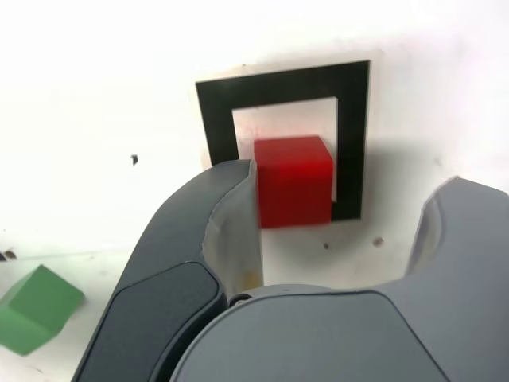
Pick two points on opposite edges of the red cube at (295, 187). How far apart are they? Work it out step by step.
Actual span ~ 5.1 cm
Edge pixels: (292, 138), (298, 224)
Span in the image = sqrt((298 - 292)**2 + (224 - 138)**2) = 86 px
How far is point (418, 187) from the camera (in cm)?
21.0
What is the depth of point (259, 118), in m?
0.185
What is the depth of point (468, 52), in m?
0.169
